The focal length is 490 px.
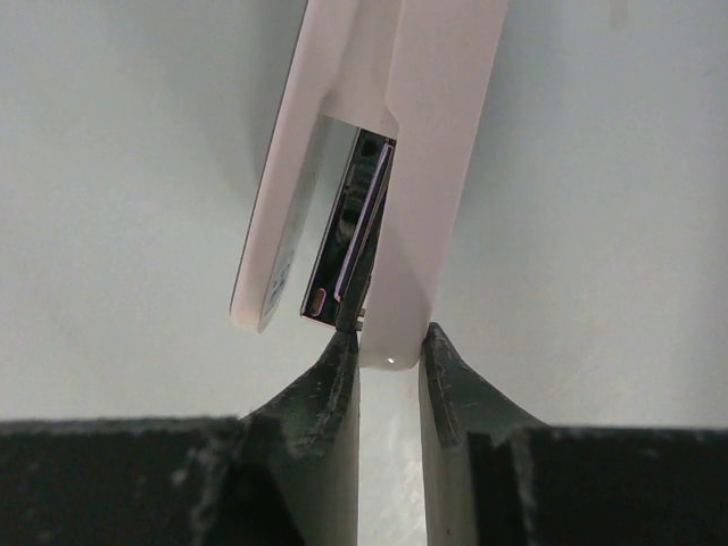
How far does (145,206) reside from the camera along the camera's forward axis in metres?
0.165

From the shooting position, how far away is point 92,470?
1.32 inches

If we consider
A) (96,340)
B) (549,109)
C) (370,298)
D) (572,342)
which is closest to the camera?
(370,298)

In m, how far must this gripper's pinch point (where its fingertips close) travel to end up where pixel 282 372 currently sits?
0.056

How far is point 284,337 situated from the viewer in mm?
179

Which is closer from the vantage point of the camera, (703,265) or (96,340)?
(703,265)

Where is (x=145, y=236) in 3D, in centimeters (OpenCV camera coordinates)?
(-7.4, -1.3, 16.9)

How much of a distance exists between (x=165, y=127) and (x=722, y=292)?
18.7cm

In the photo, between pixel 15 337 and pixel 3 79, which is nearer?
pixel 3 79

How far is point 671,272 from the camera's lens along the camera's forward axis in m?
0.153

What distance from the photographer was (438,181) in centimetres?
10.7

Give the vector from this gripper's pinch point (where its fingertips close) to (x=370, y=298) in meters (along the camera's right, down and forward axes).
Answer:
(-0.007, -0.012, -0.031)

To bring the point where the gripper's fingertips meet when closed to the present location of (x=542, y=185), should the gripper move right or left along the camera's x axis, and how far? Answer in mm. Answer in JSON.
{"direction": "right", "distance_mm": 46}

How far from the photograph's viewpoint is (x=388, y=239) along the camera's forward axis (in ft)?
0.370

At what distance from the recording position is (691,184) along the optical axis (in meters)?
0.142

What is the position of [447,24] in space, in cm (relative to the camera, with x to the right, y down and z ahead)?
(1.7, -4.9, 9.6)

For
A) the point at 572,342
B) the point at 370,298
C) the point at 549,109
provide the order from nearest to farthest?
the point at 370,298
the point at 549,109
the point at 572,342

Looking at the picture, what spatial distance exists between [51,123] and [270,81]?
0.072m

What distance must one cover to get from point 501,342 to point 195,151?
0.120 metres

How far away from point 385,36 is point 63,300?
6.01 inches

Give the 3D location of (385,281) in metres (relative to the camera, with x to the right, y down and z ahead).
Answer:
(0.005, 0.002, 0.116)

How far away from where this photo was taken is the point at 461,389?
0.090 m

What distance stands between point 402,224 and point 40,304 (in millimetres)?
149

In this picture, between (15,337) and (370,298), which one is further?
(15,337)

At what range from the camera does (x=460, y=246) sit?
158mm

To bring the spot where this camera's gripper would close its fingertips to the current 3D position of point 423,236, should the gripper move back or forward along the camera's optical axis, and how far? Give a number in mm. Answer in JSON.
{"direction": "back", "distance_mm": 37}
